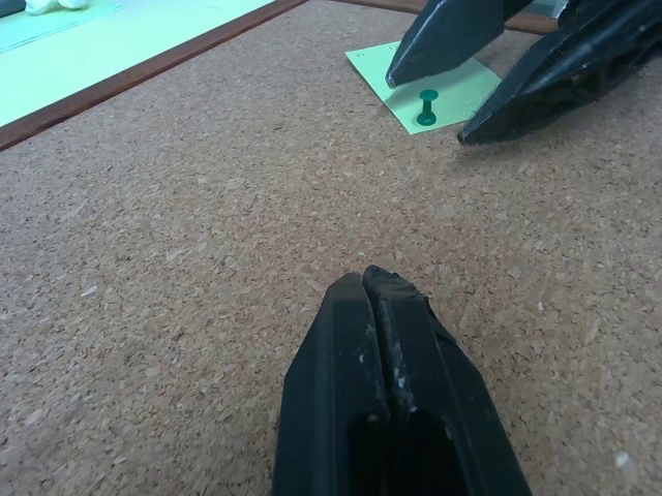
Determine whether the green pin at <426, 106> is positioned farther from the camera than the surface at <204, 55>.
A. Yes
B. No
B
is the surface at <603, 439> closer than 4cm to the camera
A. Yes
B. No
B
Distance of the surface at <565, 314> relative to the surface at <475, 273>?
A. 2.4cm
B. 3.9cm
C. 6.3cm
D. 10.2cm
A
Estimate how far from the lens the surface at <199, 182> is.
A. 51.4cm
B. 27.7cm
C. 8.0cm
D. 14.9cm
D
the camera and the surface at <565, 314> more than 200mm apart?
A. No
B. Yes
A
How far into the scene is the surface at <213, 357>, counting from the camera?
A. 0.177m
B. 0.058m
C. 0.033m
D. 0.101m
D
